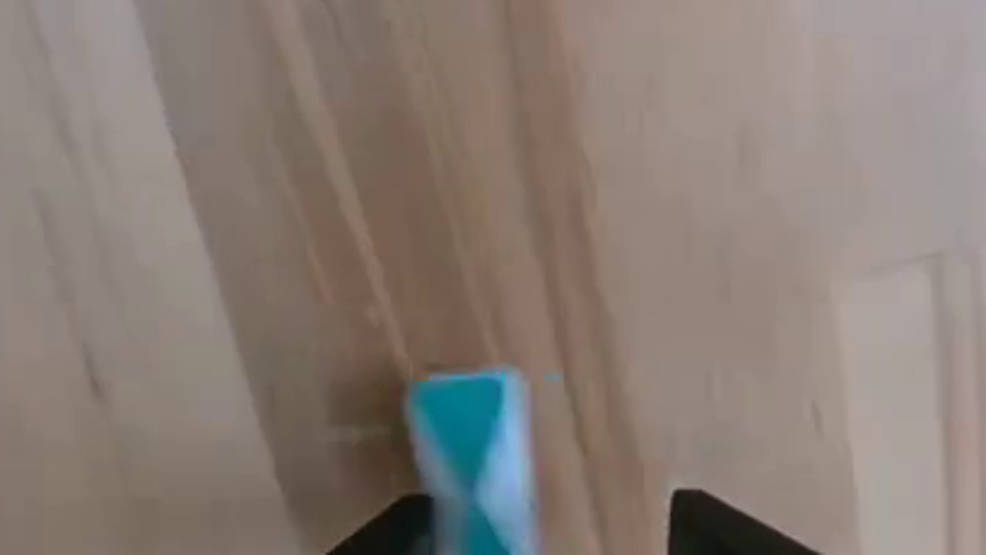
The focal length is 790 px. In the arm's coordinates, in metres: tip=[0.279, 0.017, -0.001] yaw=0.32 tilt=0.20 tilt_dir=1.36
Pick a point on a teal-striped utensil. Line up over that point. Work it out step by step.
Teal-striped utensil: at (473, 476)
Going straight down, the gripper lands at: (542, 496)
Offset right in the picture ≈ -0.012 m
Offset up in the picture ≈ 0.007 m
Picture right, in the arm's axes = (cos(yaw), sin(yaw)) = (cos(0.32), sin(0.32)) = (0.949, 0.315)
Picture up, in the arm's axes = (-sin(yaw), cos(yaw)) = (-0.315, 0.949)
Move = offset right * picture right + offset up * picture up = -0.012 * (0.949, 0.315) + 0.007 * (-0.315, 0.949) = (-0.014, 0.003) m
Target = tip + move = (0.279, 0.017) + (-0.014, 0.003) = (0.265, 0.020) m
Distance to move = sqrt((-0.014)^2 + 0.003^2) = 0.014 m
Lined up before the move (within 0.02 m)? 0.014 < 0.02, so yes
